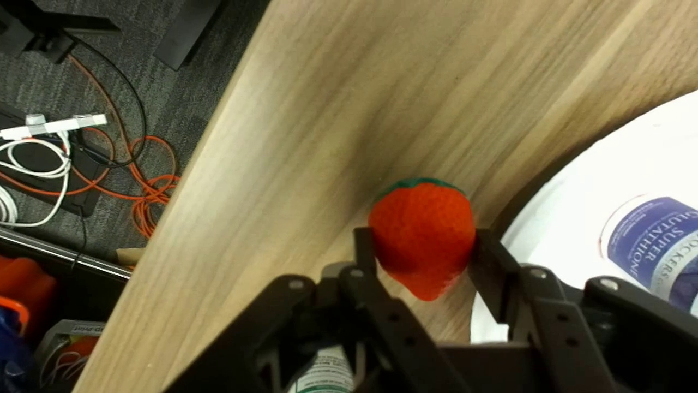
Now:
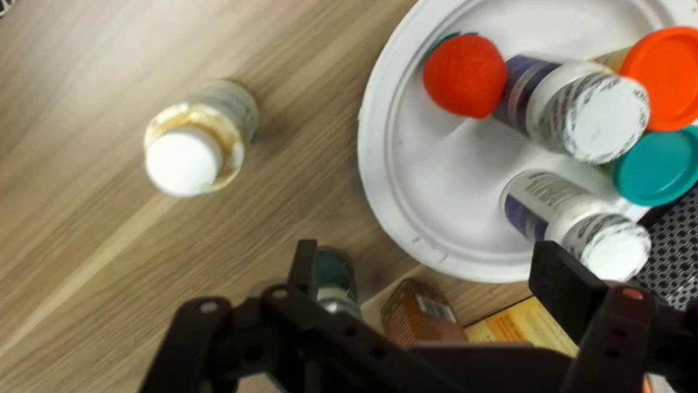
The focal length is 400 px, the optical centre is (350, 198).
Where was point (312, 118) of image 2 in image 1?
hidden
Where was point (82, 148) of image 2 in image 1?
out of view
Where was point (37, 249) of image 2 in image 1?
out of view
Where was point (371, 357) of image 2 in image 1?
on the gripper
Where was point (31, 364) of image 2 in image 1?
out of view
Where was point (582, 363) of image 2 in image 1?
on the gripper
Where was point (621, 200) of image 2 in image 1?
out of view
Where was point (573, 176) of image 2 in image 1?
out of view
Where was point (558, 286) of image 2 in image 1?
on the gripper
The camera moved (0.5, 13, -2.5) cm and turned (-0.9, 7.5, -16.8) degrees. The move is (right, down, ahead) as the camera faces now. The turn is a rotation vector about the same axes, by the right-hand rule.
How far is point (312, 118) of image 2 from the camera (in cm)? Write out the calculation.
Match in image 1: hidden, so can't triangulate
Estimated depth ≈ 24.9 cm
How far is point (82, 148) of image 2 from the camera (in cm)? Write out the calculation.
Match in image 1: out of view, so can't triangulate
Estimated depth ≈ 24.3 cm
